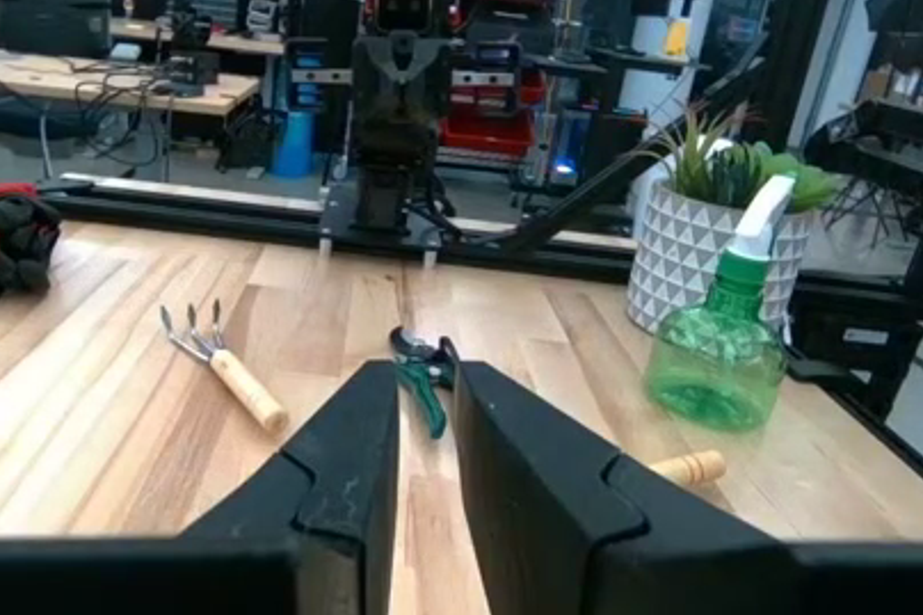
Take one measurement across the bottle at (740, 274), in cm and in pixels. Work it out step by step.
Actual span: about 17.0 cm
Opposite edges: (702, 422), (765, 183)
Span in pixels = sqrt((765 - 702)^2 + (422 - 183)^2) = 247 px
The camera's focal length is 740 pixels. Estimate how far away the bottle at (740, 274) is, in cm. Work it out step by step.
Depth = focal length * actual span / span in pixels = 740 * 17.0 / 247 = 50.9 cm
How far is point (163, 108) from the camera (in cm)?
200.0
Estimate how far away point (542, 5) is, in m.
4.432
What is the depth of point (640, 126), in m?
4.139
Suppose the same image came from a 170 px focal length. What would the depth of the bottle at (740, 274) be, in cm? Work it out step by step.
Depth = focal length * actual span / span in pixels = 170 * 17.0 / 247 = 11.7 cm
